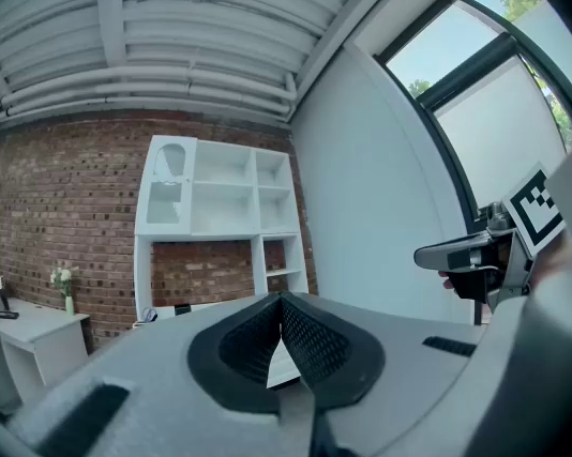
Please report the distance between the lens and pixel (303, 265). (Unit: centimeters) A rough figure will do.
Approximately 108 cm.

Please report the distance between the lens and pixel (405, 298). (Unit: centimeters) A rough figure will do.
Approximately 82 cm.

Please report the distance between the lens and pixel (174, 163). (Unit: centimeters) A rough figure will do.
Approximately 78 cm.

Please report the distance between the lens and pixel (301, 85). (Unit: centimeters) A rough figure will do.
Approximately 126 cm.

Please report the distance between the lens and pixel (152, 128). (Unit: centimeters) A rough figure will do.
Approximately 100 cm.

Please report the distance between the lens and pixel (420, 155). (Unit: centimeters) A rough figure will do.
Approximately 71 cm.

